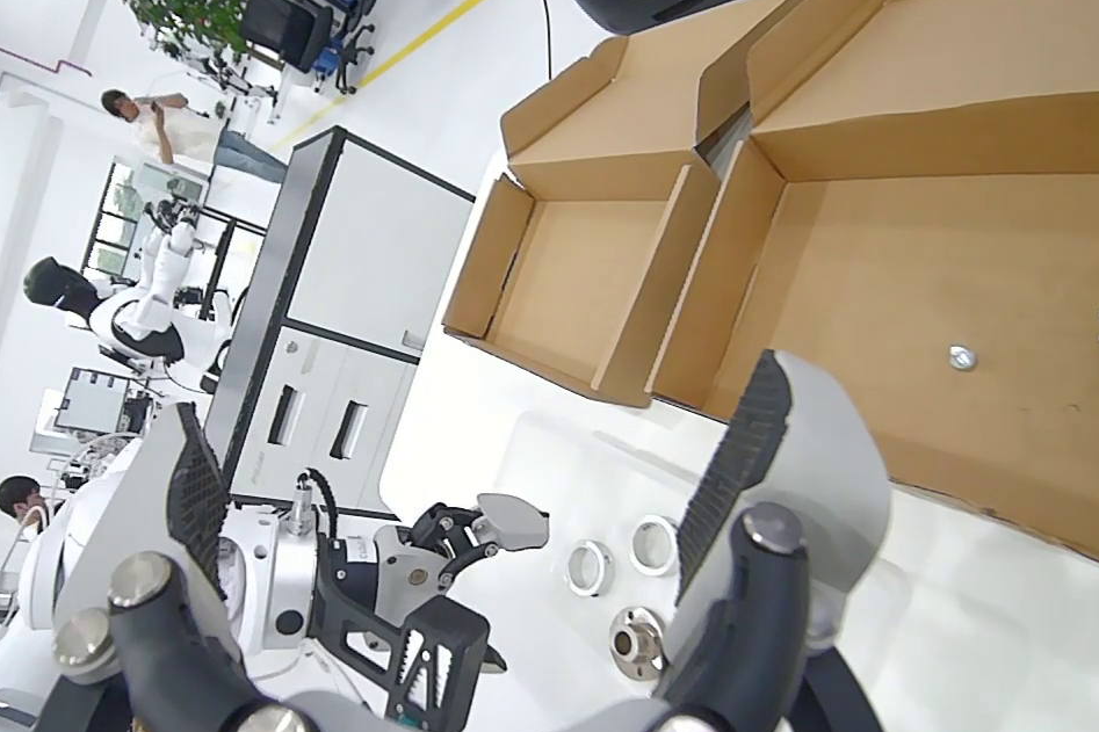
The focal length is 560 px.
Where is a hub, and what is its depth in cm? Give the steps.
Pixel: (636, 644)
Opposite edges: (634, 681), (638, 606)
Span in the image = sqrt((638 - 634)^2 + (681 - 606)^2) = 75 px
Actual span ≈ 5.7 cm
Distance = focal length * actual span / span in the image = 560 * 5.7 / 75 = 42.6 cm
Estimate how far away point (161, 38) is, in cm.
494.5
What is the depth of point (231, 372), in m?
1.16
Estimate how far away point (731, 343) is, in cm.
45.2
